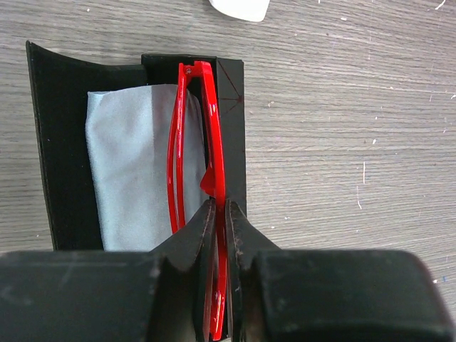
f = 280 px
Q1. What's the horizontal offset of the cloth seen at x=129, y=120 from the tool tip in this view? Roughly is fine.
A1. It comes to 4 cm left.

Q2. find the forward offset of the cloth from the fingertips along the approach axis
Roughly is fine.
A2. Around 2 cm to go.

